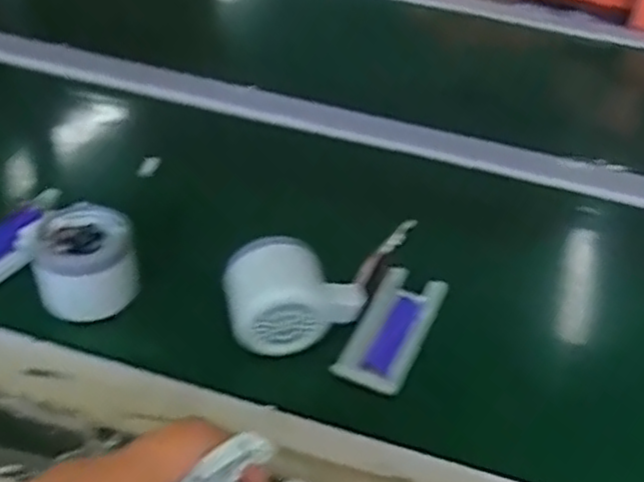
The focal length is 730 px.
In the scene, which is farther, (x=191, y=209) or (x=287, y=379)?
(x=191, y=209)

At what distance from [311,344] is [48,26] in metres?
0.945

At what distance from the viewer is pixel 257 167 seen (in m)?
0.759

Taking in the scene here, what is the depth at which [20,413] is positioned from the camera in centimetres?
41.8

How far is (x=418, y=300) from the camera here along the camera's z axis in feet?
1.593

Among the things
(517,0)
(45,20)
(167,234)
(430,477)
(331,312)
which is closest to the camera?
(430,477)

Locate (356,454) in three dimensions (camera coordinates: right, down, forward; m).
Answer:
(0.019, 0.118, 0.400)

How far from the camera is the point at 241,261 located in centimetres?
44.3

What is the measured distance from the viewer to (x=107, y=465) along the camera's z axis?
24.8cm

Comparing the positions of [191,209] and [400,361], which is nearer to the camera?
[400,361]

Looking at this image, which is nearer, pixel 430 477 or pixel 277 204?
pixel 430 477

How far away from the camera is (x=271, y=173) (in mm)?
764

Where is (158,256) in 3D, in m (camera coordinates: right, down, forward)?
(-0.168, 0.016, 0.757)

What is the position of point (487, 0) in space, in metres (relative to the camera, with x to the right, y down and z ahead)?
(0.226, -0.329, 0.983)

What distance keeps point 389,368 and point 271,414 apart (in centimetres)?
7.6

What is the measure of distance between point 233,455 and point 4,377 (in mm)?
228

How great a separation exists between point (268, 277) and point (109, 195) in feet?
1.176

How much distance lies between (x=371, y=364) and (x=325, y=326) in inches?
1.44

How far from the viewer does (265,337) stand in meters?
0.440

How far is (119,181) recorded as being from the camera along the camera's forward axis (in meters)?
0.719

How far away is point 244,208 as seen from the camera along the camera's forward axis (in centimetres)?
76.8

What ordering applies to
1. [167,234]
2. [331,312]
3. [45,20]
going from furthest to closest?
[45,20]
[167,234]
[331,312]

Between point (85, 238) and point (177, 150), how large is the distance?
292mm
